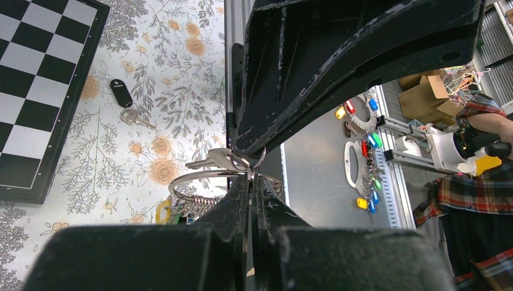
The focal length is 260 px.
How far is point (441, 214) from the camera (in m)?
1.059
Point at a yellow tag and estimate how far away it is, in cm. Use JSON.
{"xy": [362, 204], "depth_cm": 62.8}
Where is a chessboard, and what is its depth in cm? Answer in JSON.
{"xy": [50, 28], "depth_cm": 35.7}
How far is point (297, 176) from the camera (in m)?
0.547
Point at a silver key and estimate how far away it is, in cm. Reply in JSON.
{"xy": [129, 116], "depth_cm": 39.9}
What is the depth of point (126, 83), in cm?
41.3
